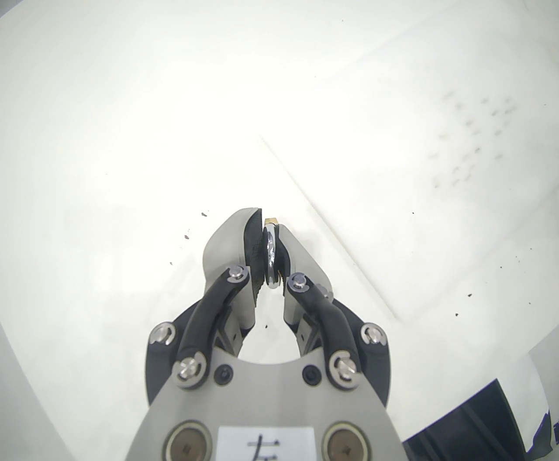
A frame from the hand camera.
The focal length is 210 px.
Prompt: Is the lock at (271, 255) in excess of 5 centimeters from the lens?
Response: Yes.

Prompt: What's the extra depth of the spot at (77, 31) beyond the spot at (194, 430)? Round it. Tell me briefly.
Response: 14 centimeters more distance.

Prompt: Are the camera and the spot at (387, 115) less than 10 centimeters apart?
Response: No.

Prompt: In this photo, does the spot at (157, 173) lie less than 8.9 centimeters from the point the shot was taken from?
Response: No.

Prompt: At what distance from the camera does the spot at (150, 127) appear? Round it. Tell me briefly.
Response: Roughly 18 centimeters.

